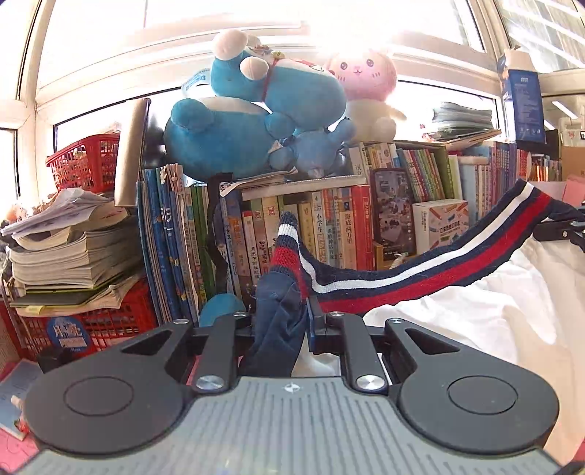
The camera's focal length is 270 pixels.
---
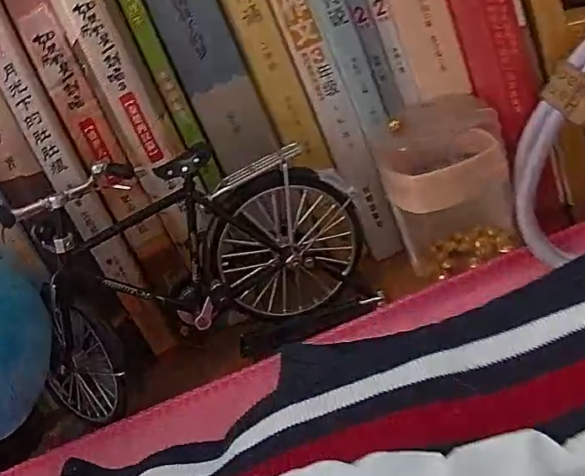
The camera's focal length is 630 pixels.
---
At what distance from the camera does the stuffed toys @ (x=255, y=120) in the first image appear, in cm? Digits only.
38.4
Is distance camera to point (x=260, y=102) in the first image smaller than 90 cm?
Yep.
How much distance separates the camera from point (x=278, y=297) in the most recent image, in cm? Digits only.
27.1
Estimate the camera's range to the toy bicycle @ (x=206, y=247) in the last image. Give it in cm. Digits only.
26.0
